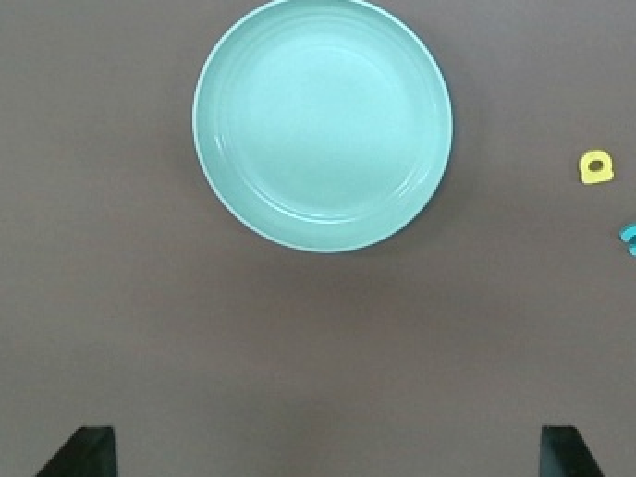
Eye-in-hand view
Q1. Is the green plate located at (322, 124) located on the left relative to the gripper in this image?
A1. Yes.

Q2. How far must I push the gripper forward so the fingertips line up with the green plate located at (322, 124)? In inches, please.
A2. 16 inches.

